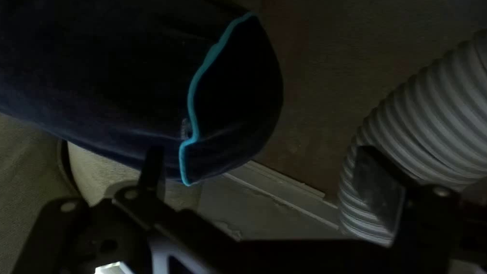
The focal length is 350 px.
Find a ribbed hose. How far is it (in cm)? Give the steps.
Location: (434, 124)
Edge pixels: (396, 89), (462, 188)
Apparent size = √((462 - 396)² + (188 - 89)²) = 119 px
True size ≈ 12.4 cm
Depth = focal length · true size / apparent size = 350 · 12.4 / 119 = 36.5 cm
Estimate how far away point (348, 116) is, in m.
1.04
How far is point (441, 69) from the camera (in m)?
0.35
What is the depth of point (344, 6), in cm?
90.6
